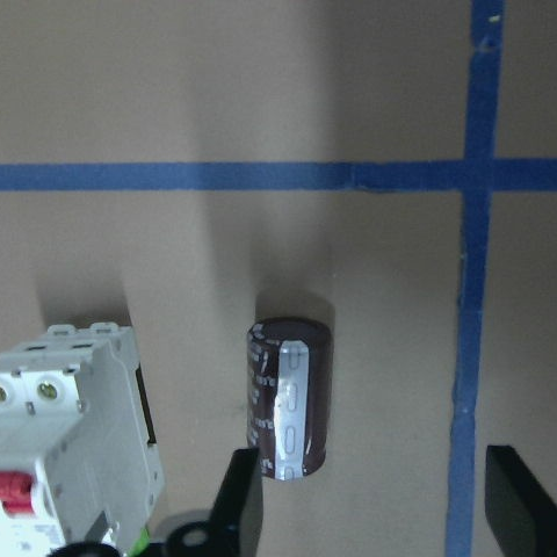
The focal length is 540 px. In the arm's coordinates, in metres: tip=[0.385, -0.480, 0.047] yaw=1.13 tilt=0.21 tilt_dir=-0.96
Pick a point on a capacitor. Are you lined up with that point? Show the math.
Capacitor: at (288, 347)
Where the gripper would land: (374, 392)
Offset right in the image ~ -0.027 m
Offset up in the image ~ 0.030 m
Image right, in the arm's axes = (cos(yaw), sin(yaw)) = (cos(1.13), sin(1.13)) = (0.427, 0.904)
Image up, in the arm's axes = (-sin(yaw), cos(yaw)) = (-0.904, 0.427)
Move = offset right * image right + offset up * image up = -0.027 * (0.427, 0.904) + 0.030 * (-0.904, 0.427) = (-0.039, -0.012) m
Target = tip + move = (0.385, -0.480) + (-0.039, -0.012) = (0.346, -0.492) m
Length of the move = sqrt((-0.039)**2 + (-0.012)**2) = 0.041 m
Lined up (within 0.02 m)? 0.041 >= 0.02, so no
